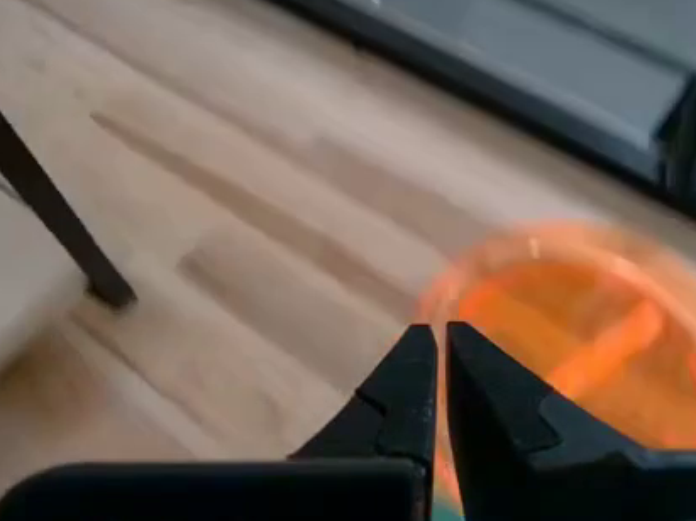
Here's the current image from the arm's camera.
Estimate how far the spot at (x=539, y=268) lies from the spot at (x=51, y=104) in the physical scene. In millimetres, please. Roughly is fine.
297
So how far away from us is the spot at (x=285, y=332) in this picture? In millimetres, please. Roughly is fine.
266
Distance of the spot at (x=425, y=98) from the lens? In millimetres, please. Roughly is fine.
339
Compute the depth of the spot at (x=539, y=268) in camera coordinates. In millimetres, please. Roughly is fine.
281
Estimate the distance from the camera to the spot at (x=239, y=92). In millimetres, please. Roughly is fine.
341
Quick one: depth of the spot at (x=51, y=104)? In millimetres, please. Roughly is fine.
338
